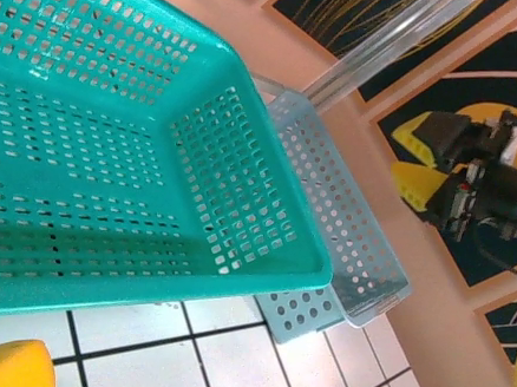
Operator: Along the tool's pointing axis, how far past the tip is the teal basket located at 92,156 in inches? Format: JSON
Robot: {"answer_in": 11.2}
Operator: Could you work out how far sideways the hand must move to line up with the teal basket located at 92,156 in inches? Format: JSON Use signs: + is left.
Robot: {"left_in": 6.0}
